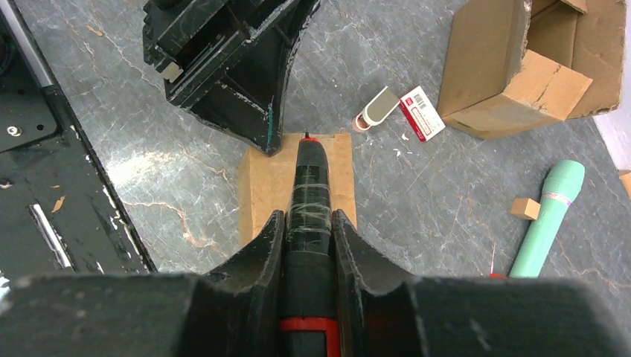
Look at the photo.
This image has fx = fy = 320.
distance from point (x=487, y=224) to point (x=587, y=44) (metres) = 0.25
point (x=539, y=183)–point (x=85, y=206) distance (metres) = 0.62
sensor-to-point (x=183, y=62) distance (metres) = 0.16
